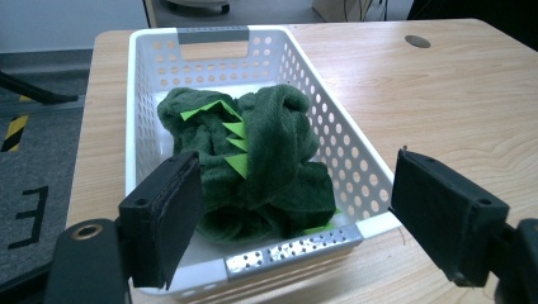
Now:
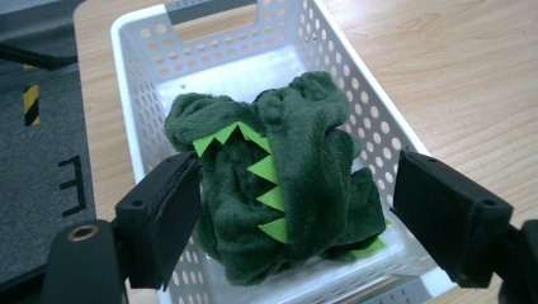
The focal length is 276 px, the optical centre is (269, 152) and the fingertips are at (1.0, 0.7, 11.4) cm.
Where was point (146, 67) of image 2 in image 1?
[150, 75]
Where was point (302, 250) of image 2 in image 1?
[257, 182]
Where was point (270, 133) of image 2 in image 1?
[245, 114]
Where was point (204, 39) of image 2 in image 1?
[202, 61]
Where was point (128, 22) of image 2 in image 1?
[145, 34]
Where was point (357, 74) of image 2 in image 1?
[320, 90]
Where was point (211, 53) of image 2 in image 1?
[205, 74]
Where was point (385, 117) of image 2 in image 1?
[345, 128]
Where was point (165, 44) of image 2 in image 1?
[170, 59]
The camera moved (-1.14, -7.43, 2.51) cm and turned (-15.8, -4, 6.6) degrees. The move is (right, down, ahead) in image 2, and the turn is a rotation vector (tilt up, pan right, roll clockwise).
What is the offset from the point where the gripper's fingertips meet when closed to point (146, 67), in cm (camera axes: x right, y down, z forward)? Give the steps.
Match in image 1: (150, 75)
Lens distortion: small
Without the rotation = (150, 75) rotated by (15.8, 4, -6.6) degrees = (147, 3)
Disparity in y = 3 - 67 = -64 px
Pixels from centre = 3 - 152 = -149 px
Depth = (focal length · move down - pixels from centre · move ahead) / disparity = (276 · (-7.43) - (-149) · 2.51) / (-64) = (-2050.68 - (-373.99)) / (-64) = -1676.69 / (-64) = 26.2 cm
Right of the camera = (x - centre x) · depth / focal length = (146 - 269) · 26.2 / 276 = -11.7 cm
Down from the camera = (y - centre y) · depth / focal length = (67 - 152) · 26.2 / 276 = -8.1 cm
Offset = (right, down, depth) - fingertips = (-11.7, -8.1, 26.2) - (1.0, 0.7, 11.4) = (-12.7, -8.8, 14.8) cm
Would the fingertips close on that exact spot? no
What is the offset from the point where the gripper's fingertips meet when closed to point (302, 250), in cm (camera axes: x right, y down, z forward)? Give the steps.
Match in image 1: (257, 182)
Lens distortion: small
Without the rotation = (257, 182) rotated by (15.8, 4, -6.6) degrees = (275, 106)
Disparity in y = 106 - 250 = -144 px
Pixels from centre = 106 - 152 = -46 px
Depth = (focal length · move down - pixels from centre · move ahead) / disparity = (276 · (-7.43) - (-46) · 2.51) / (-144) = (-2050.68 - (-115.46)) / (-144) = -1935.22 / (-144) = 13.4 cm
Right of the camera = (x - centre x) · depth / focal length = (302 - 269) · 13.4 / 276 = 1.6 cm
Down from the camera = (y - centre y) · depth / focal length = (250 - 152) · 13.4 / 276 = 4.8 cm
Offset = (right, down, depth) - fingertips = (1.6, 4.8, 13.4) - (1.0, 0.7, 11.4) = (0.6, 4.1, 2.0) cm
Would the fingertips close on that exact spot? no
